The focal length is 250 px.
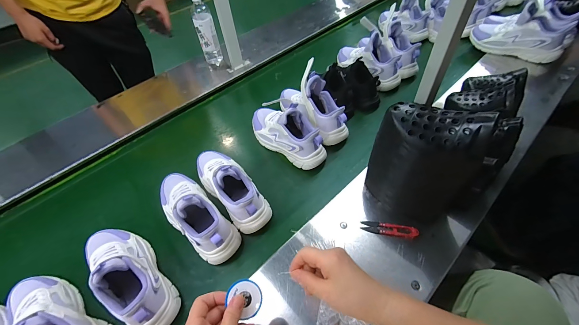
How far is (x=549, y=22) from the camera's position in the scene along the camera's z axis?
713 millimetres

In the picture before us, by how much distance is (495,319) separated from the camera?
43.1 cm

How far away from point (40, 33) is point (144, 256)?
3.194 ft

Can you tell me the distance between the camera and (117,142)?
0.718m

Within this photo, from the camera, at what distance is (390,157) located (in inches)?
17.46

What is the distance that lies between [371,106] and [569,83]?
0.520 metres

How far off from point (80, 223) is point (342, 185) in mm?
647

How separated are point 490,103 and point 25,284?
0.989 m

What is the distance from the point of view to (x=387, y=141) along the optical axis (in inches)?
17.12

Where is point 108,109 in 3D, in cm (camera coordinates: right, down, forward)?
(-88.2, -25.8, 122.3)

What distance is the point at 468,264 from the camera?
957 millimetres

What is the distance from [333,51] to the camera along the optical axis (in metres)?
0.934

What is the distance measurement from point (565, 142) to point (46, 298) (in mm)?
1599

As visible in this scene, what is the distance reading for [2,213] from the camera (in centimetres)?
62.7

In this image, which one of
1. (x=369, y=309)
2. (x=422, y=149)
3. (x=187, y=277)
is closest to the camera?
(x=369, y=309)

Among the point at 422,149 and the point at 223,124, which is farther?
the point at 223,124

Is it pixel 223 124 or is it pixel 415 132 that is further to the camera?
pixel 223 124

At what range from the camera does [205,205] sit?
48.3 cm

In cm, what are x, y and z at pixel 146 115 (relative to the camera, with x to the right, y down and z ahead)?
(-74.3, -24.1, 129.6)

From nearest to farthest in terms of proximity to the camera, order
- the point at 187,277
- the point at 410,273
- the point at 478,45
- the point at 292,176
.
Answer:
the point at 410,273, the point at 187,277, the point at 292,176, the point at 478,45

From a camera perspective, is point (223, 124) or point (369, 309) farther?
point (223, 124)

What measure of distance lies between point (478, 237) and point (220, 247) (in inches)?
47.26

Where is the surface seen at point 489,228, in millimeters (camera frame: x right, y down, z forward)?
(878, 292, 1098)
